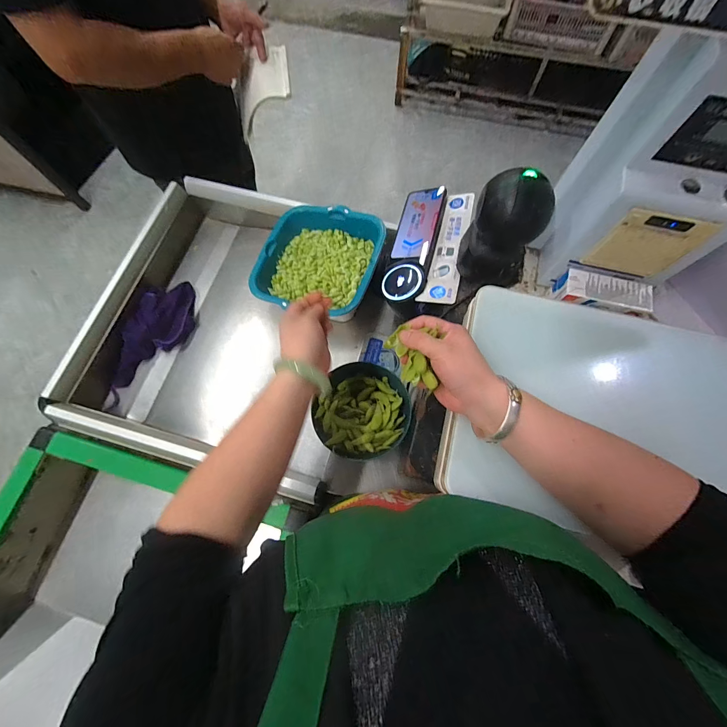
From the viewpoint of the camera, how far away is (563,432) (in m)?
0.298

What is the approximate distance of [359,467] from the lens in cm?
54.7

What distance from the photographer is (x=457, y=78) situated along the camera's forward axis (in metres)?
2.049

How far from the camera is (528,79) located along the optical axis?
1.950m

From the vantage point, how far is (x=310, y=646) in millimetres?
173

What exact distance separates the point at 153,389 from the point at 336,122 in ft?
6.920

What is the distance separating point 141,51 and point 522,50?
215.1cm

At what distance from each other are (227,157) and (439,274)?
76.4 centimetres

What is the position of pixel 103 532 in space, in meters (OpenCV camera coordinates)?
(-0.532, 0.345, 0.667)

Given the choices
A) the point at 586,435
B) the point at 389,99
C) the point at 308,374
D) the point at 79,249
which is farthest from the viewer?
the point at 389,99

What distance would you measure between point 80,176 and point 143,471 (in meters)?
1.989

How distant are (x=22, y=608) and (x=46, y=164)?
1.938 metres

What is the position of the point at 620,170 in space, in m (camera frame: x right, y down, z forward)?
(0.276, -0.208, 0.352)

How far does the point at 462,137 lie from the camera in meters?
2.026

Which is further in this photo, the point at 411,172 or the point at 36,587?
the point at 411,172

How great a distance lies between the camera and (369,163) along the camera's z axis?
1.947m

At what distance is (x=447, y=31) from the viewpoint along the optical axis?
6.036 feet

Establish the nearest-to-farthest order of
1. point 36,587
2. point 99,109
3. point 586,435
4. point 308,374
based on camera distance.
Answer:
point 586,435
point 308,374
point 36,587
point 99,109

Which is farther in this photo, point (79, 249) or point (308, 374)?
point (79, 249)

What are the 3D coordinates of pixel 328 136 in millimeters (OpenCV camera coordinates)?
(-213, -1389, 2000)

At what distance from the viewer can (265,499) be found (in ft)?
1.111

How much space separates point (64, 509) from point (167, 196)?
0.685m

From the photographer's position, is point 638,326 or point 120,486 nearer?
point 638,326
